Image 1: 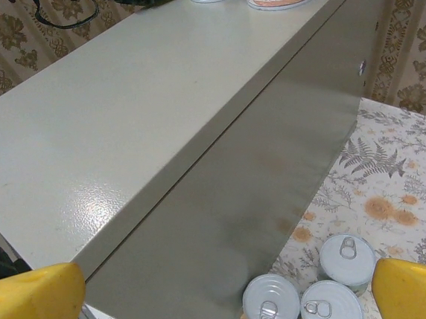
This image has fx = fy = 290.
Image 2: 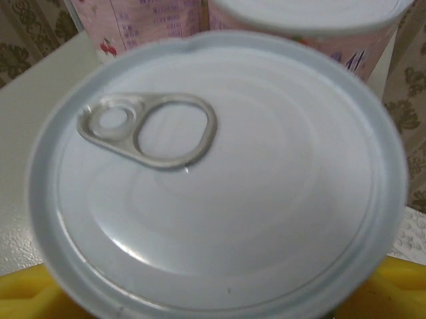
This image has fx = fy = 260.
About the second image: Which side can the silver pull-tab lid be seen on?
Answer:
left
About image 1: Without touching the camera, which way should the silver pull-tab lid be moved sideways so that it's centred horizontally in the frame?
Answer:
left
